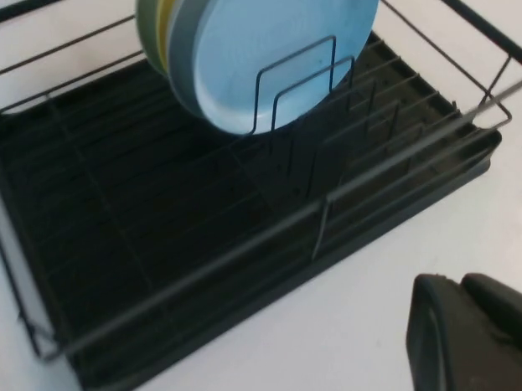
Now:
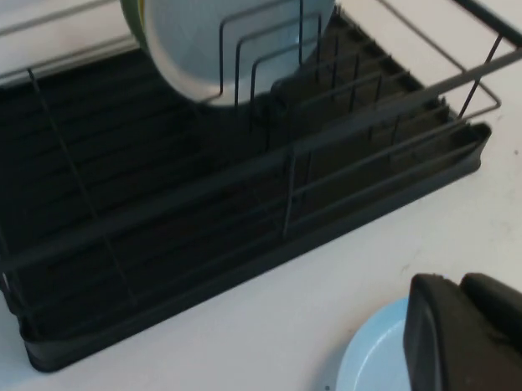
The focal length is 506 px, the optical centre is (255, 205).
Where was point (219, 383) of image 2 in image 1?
out of view
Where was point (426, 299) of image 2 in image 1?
on the gripper
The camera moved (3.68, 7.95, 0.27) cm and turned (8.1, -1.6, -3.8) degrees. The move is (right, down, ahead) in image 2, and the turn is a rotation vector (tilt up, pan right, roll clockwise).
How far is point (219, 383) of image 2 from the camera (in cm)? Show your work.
In image 1: out of view, so can't triangulate
Depth by eye ≈ 36.5 cm
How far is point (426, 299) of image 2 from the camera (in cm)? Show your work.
In image 1: it moves with the camera, so can't triangulate
Depth by eye ≈ 10.0 cm
